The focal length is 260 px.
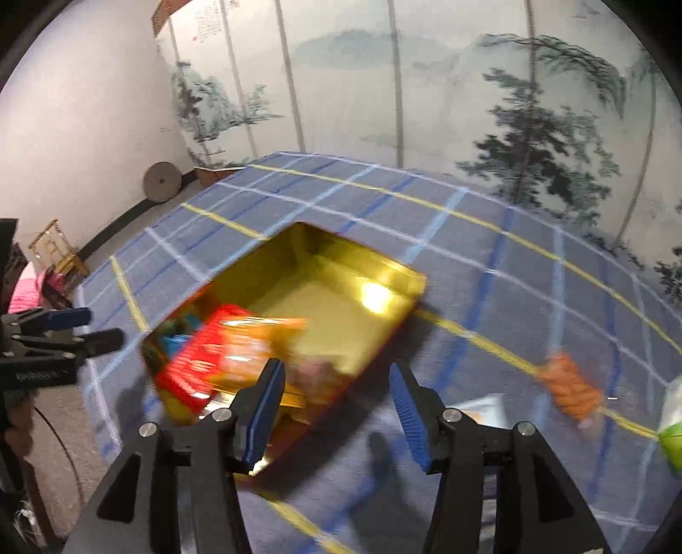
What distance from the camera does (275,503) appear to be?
14.6 cm

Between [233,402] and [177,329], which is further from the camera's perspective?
[177,329]

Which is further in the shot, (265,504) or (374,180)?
(374,180)

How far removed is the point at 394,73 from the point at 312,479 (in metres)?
1.11

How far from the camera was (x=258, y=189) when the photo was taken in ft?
1.67

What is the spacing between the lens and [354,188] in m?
0.46

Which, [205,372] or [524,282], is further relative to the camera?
[524,282]

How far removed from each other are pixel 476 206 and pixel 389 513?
17.98 inches

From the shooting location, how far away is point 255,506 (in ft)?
0.47

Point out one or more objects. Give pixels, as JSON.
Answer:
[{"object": "small wooden stand", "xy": [58, 252]}]

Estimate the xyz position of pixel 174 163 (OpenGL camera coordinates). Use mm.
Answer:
(-1856, 1512, -2322)

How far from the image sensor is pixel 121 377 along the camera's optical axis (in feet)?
0.74

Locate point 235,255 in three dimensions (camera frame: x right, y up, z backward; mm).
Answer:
(-145, 57, -355)

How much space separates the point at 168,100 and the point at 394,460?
3.35 metres

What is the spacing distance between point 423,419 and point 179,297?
337mm

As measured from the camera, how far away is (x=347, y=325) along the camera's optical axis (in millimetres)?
255

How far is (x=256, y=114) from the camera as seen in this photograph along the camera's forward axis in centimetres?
117.5

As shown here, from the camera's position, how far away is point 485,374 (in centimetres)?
20.0
